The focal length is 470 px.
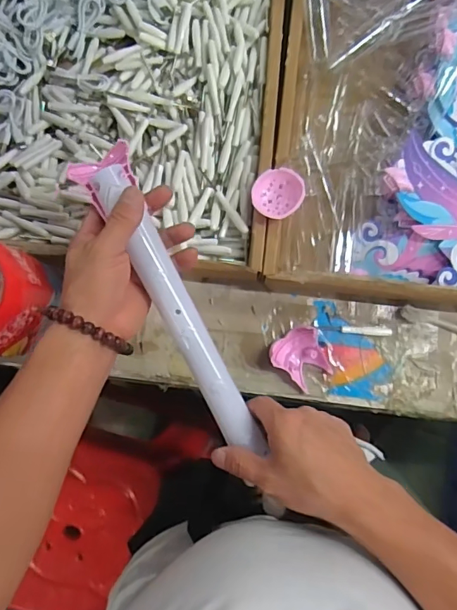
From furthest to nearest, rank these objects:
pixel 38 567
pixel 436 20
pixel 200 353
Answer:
pixel 38 567
pixel 436 20
pixel 200 353

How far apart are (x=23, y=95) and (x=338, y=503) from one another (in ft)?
1.68

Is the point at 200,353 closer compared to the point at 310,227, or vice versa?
the point at 200,353

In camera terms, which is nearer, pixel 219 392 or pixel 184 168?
pixel 219 392

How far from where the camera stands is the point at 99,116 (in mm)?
520

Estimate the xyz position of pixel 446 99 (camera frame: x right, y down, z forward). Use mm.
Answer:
(208, -196, 450)

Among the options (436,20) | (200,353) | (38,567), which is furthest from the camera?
(38,567)

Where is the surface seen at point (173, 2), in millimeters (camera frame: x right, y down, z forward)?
(-59, -328, 514)

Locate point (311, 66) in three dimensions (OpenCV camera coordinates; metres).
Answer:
(0.090, -0.258, 0.512)

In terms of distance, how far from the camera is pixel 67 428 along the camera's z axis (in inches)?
13.17

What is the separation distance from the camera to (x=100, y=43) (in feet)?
1.76

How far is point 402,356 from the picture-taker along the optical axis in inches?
19.71

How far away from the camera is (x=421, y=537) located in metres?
0.31

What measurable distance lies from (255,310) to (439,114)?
0.26 metres

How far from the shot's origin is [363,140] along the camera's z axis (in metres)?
0.49

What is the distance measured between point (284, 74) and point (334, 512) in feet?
1.34

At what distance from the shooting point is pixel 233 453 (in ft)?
1.26

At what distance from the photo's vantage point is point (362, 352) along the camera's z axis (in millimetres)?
503

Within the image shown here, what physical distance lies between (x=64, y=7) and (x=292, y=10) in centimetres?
24.6

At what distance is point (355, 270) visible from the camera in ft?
1.59

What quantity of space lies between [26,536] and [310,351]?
30.4 centimetres

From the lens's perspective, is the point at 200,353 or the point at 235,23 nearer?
the point at 200,353

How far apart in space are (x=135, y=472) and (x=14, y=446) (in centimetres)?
50.5
